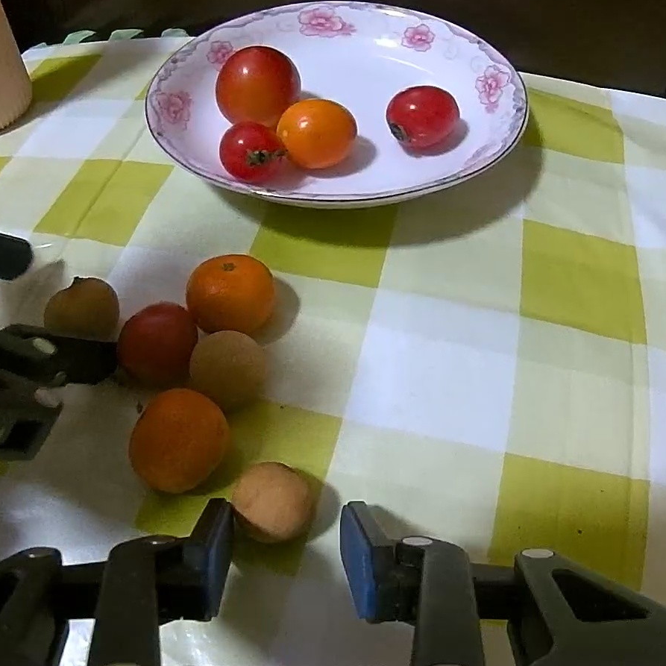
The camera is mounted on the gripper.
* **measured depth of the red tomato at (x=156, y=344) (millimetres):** 190
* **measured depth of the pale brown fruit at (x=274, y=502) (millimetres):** 160
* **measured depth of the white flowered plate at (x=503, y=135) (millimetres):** 216
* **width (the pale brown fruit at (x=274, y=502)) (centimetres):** 3
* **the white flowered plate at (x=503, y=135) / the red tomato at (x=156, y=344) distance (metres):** 0.17
